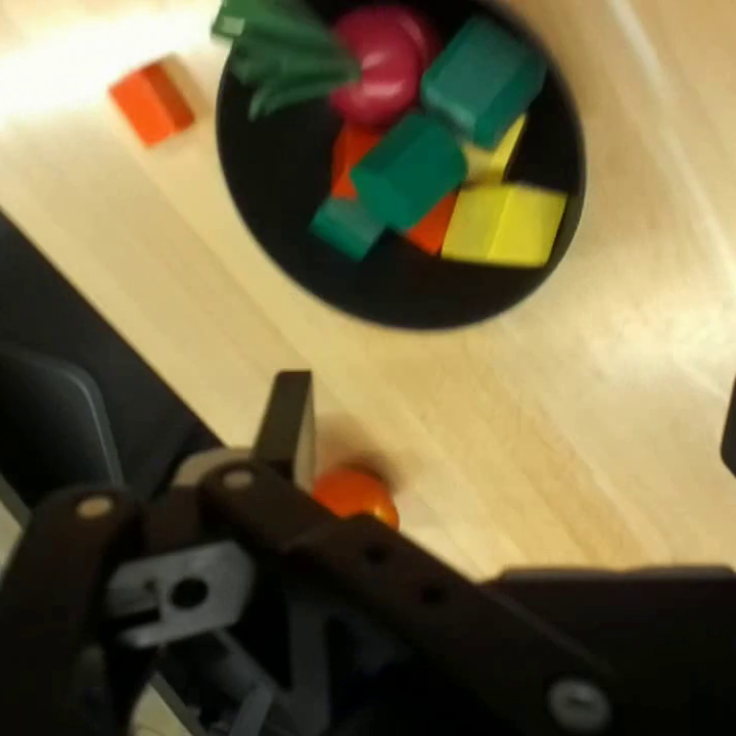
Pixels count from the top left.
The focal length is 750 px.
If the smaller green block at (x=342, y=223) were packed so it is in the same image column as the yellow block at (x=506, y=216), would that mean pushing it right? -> Yes
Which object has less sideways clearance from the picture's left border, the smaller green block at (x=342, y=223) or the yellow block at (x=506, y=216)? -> The smaller green block
